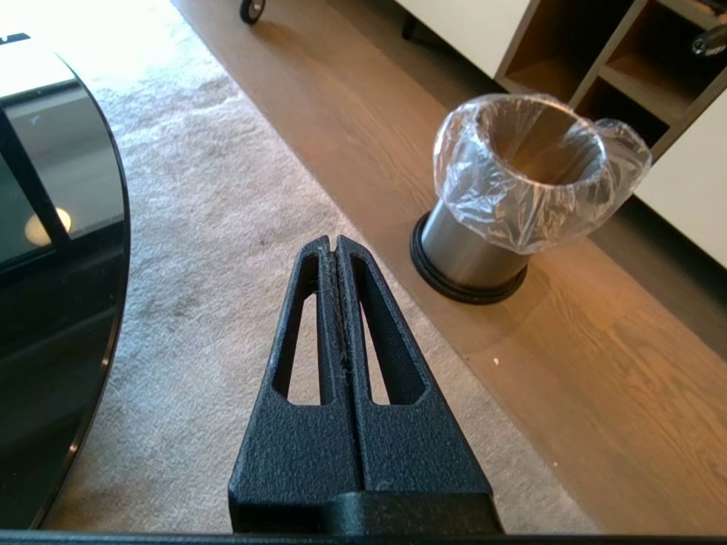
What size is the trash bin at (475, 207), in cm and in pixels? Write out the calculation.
True size ≈ 37.0 cm
Opposite edges: (412, 256), (589, 120)
Size in the image = √((589 - 412)² + (256 - 120)²) = 223 px
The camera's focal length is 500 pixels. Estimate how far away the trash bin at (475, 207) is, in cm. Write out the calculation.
Depth = focal length × true size / size in the image = 500 × 37.0 / 223 = 83.0 cm
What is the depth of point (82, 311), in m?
0.39
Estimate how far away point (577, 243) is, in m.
1.02
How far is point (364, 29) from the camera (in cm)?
138.9
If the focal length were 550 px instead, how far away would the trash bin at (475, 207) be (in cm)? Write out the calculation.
Depth = focal length × true size / size in the image = 550 × 37.0 / 223 = 91.3 cm
